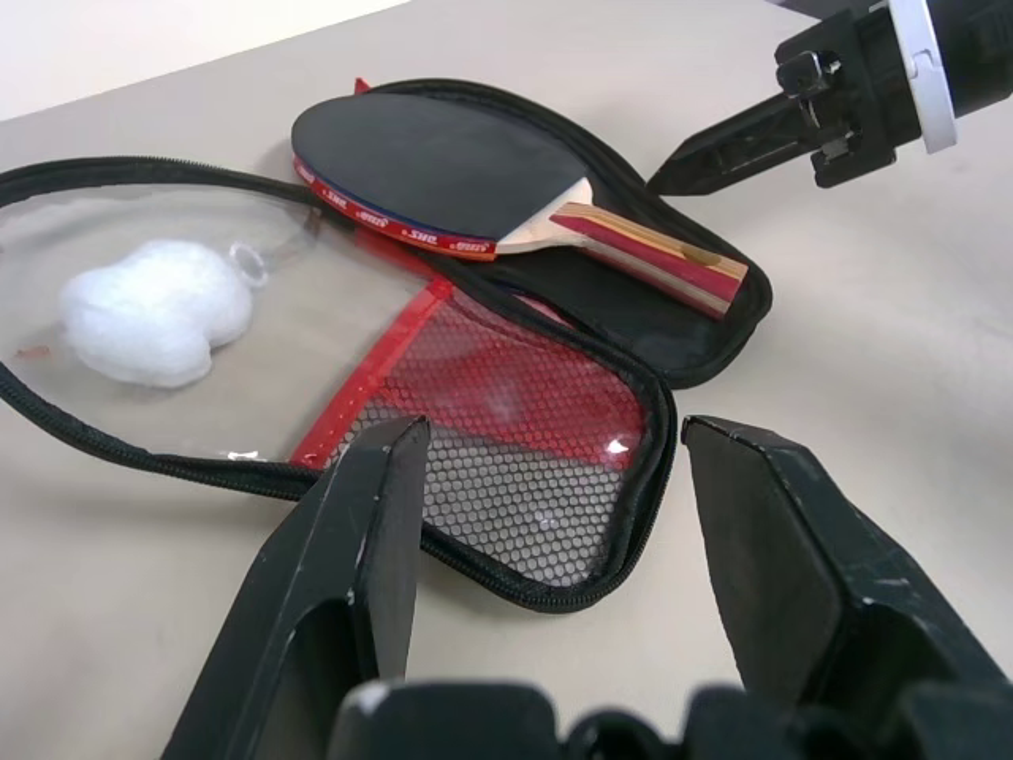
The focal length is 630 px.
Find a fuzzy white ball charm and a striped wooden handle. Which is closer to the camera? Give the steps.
Fuzzy white ball charm: pixel (146, 317), depth: about 19.2 cm
Striped wooden handle: pixel (694, 276), depth: about 27.4 cm
Comparison: 19.2 < 27.4
Closer to the camera: fuzzy white ball charm
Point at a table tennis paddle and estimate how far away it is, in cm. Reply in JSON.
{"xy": [480, 206], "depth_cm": 28.8}
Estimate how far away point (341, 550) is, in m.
0.064
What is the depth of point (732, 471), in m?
0.086
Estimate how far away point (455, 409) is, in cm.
22.2
